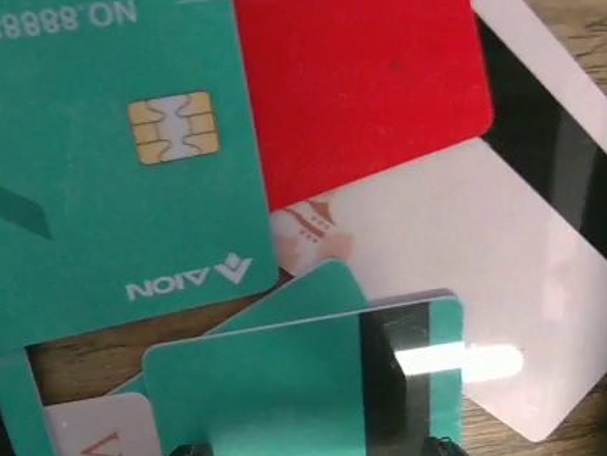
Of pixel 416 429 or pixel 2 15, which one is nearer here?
pixel 2 15

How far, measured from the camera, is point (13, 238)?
0.253ft

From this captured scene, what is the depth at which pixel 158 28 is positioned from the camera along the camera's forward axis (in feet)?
0.25

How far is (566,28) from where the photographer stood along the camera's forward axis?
89 mm

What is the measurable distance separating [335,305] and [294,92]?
34 mm

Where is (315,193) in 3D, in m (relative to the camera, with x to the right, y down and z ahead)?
(0.002, -0.005, 0.086)

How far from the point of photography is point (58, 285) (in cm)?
8.0

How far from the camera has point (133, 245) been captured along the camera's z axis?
0.08 m

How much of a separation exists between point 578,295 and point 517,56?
0.04m

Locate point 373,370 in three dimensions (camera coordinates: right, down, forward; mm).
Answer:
(12, 25, 96)

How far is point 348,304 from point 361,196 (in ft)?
0.06

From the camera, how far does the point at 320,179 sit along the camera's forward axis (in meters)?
0.09

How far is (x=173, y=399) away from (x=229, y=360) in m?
0.01

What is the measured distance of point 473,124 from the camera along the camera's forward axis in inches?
3.48

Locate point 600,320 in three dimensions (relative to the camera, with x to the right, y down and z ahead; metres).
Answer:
(0.057, 0.018, 0.105)

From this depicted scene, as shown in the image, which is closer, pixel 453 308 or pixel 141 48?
pixel 141 48

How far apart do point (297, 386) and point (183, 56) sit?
5.4 cm

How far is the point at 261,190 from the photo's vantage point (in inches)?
3.28

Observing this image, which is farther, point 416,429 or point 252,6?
point 416,429

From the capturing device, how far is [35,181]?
7.6 cm
